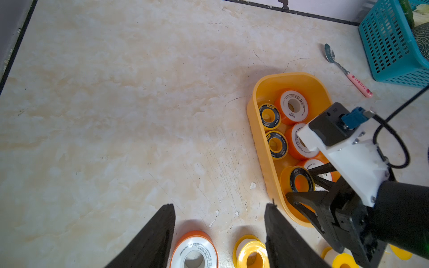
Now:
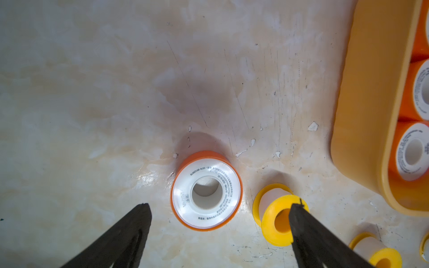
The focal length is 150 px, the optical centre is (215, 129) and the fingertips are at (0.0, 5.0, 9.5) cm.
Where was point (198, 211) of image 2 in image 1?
out of view
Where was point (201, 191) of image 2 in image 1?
[192, 264]
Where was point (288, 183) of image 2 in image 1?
[251, 232]
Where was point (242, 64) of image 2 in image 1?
[196, 167]
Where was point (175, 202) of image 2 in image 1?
out of view
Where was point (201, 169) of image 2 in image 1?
[186, 248]
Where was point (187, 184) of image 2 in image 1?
[179, 263]
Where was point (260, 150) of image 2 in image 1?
[224, 216]
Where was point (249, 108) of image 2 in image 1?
[208, 191]
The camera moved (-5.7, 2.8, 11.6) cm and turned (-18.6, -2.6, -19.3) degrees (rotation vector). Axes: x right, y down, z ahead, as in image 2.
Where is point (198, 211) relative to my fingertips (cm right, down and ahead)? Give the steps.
Same point in image 1: out of view, so can't triangulate
Depth ≈ 14.4 cm
Right of the camera ≈ -1.7 cm
Down from the camera ≈ 7.4 cm
From the fingertips = (right, down, depth) - fingertips = (-1.7, 7.4, 14.4) - (0.0, 5.0, 9.5) = (-1.7, 2.4, 4.9) cm
Between the fingers? no
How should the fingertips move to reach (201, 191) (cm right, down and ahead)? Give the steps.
Same point in image 1: (192, 264)
Lens distortion: small, but non-square pixels can throw off triangulation
Depth ≈ 16.7 cm
Right of the camera ≈ -1.6 cm
Down from the camera ≈ 6.5 cm
From the fingertips = (right, down, depth) - fingertips = (-1.6, 6.5, 16.7) - (0.0, 5.0, 9.5) = (-1.6, 1.5, 7.2) cm
Between the fingers? no
